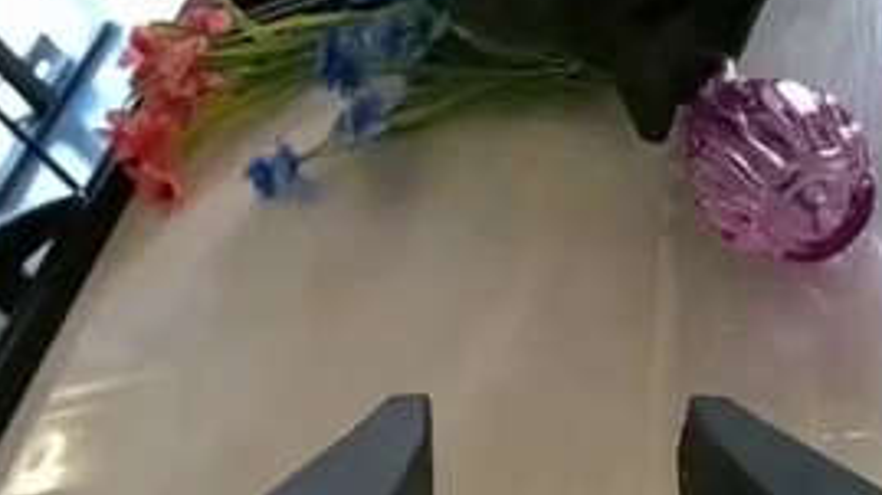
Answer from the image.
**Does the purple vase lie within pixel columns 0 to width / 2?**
no

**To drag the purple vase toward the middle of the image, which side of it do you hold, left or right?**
left

